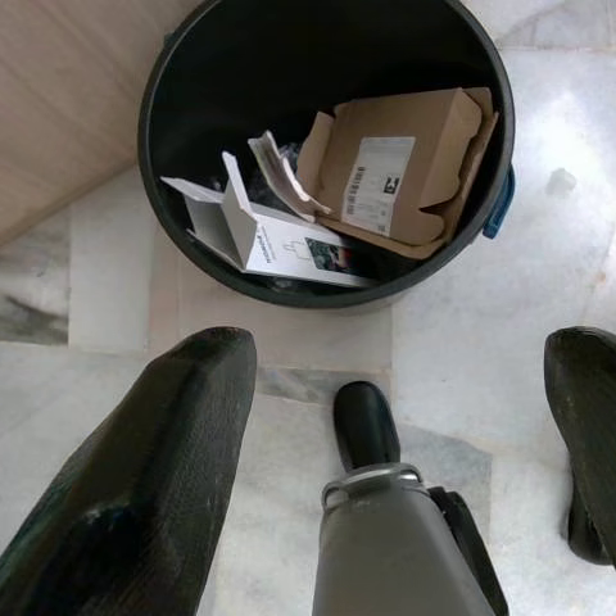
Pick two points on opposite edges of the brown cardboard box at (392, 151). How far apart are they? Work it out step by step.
True span ≈ 14.3 cm
Edge pixels: (360, 238), (414, 94)
Span in pixels = √((414 − 360)² + (238 − 94)²) = 154 px
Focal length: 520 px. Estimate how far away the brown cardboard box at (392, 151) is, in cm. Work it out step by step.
Depth = focal length × true span / span in pixels = 520 × 14.3 / 154 = 48.3 cm
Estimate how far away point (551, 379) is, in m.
0.102
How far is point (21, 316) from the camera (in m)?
0.698
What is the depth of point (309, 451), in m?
0.640
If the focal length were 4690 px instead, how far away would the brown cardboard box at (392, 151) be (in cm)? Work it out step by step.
Depth = focal length × true span / span in pixels = 4690 × 14.3 / 154 = 435.5 cm
